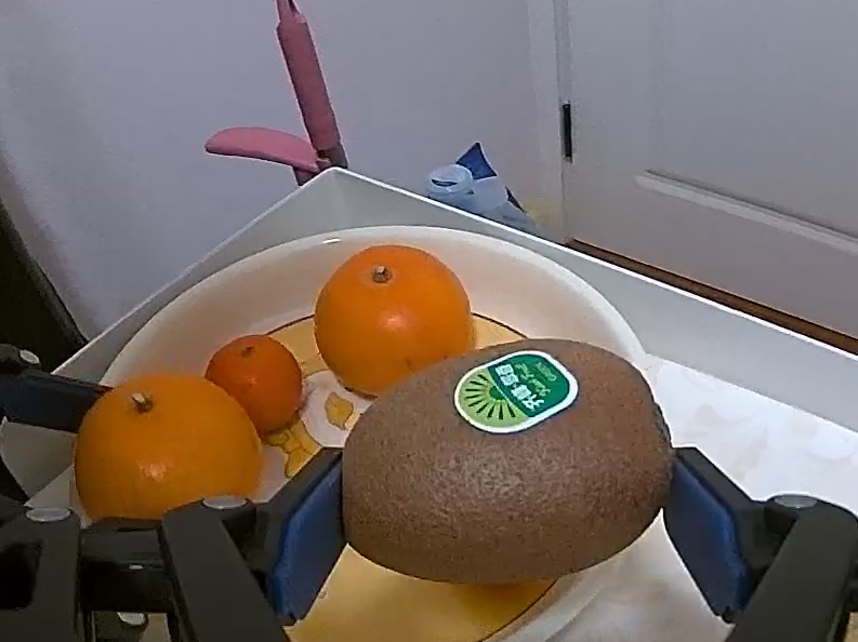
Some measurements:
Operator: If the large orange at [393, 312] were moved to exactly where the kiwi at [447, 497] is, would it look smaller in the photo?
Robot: No
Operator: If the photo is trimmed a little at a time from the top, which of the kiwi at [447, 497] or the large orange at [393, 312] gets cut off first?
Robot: The large orange
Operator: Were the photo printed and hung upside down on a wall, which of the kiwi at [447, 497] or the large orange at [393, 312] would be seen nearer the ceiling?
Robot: The kiwi
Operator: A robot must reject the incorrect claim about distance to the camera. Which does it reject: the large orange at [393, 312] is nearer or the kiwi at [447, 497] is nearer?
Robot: The large orange is nearer
